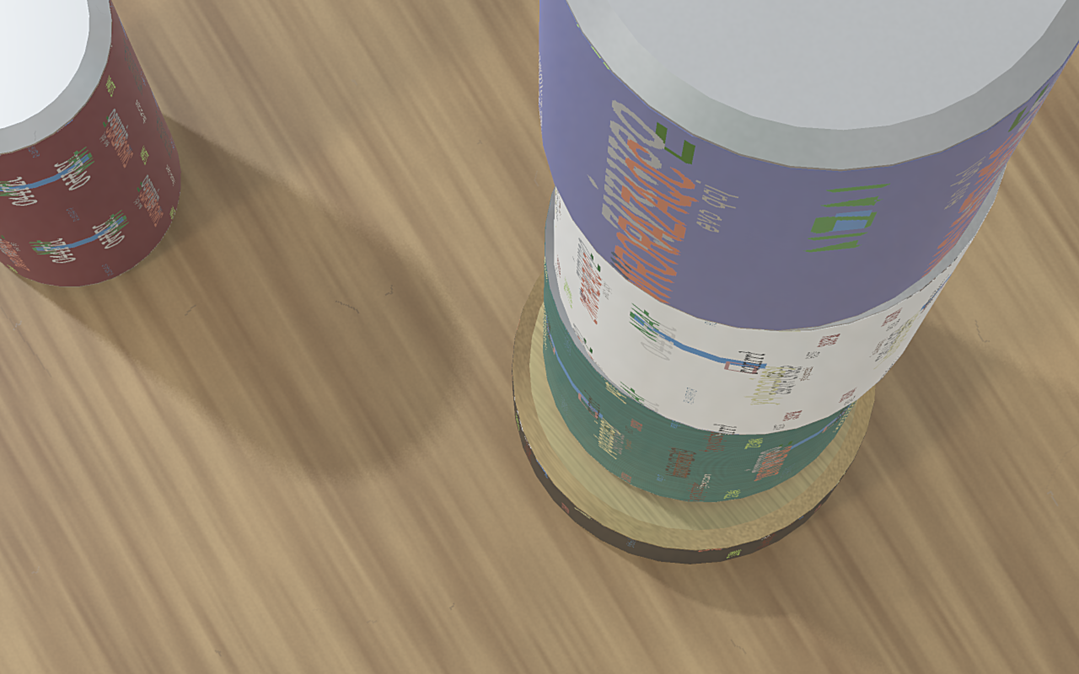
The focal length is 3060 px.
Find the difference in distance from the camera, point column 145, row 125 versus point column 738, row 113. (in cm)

30.3 cm.

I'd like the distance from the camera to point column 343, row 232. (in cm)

75.2 cm.

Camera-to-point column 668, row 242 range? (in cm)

44.3 cm.

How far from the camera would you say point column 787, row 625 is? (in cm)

73.3 cm.

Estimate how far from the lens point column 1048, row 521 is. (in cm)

73.8 cm.

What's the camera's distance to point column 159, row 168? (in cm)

71.2 cm.

